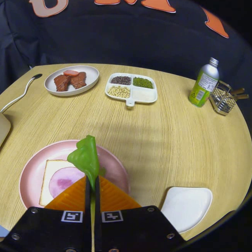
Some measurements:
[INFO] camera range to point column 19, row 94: 36 cm
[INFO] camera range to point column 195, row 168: 25 cm
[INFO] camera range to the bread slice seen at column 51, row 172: 19 cm
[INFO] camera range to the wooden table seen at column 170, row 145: 28 cm
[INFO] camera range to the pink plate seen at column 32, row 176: 18 cm
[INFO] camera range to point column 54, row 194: 16 cm
